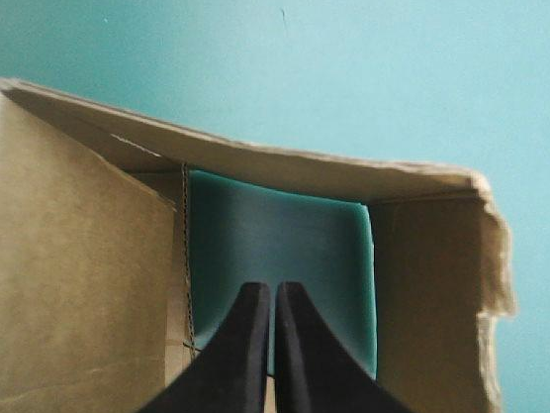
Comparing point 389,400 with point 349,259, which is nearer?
point 389,400

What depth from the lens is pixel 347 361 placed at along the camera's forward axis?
8.6 cm

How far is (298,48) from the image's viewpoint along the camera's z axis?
0.933 feet

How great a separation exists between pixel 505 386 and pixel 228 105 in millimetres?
223

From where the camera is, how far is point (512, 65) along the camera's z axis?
11.03 inches

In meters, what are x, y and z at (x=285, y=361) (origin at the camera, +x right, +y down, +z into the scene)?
(0.002, 0.028, 0.091)

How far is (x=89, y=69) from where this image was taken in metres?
0.29

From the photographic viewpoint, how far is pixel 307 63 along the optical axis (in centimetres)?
28.4

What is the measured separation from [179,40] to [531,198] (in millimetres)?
222

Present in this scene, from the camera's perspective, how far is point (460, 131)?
0.28 metres

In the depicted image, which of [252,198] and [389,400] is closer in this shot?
[389,400]

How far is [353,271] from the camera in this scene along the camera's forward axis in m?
0.28

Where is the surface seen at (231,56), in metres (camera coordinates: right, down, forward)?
(-0.025, -0.088, 0.286)

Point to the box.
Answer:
(59, 291)

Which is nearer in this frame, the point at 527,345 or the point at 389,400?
the point at 389,400

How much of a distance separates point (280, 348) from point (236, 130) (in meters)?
0.20

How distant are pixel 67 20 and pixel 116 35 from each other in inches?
1.21

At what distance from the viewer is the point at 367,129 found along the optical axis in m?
0.28
